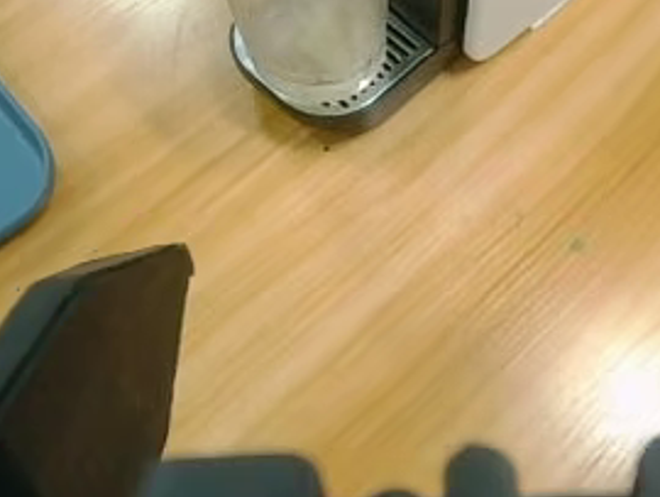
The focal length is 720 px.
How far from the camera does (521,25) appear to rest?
38.3 cm

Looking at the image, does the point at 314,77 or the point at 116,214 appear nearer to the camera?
the point at 314,77

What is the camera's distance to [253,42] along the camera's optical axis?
341 millimetres

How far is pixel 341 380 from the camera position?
1.059 feet

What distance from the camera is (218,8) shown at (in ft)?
1.353

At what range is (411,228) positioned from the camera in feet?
1.151

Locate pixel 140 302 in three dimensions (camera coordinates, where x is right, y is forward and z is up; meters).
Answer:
(-0.027, 0.113, -0.008)

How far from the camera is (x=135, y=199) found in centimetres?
36.8

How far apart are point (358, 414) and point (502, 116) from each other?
0.172 meters

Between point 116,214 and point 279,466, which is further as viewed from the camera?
point 116,214

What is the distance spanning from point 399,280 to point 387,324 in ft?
0.074

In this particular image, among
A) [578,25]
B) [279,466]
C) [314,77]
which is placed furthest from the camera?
[578,25]

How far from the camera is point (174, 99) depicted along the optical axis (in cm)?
39.0

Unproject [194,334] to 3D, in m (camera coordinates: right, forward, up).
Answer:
(-0.059, 0.338, -0.039)

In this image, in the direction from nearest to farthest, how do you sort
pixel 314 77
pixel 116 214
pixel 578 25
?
pixel 314 77 → pixel 116 214 → pixel 578 25

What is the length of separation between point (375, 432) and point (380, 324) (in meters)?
0.049

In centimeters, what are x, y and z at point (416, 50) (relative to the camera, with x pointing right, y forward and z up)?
(4.3, 36.3, 9.7)

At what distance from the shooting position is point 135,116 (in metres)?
0.387

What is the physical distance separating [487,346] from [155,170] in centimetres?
18.1

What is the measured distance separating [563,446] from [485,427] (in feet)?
0.117

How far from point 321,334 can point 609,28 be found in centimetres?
23.4

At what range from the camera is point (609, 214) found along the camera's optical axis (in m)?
0.346
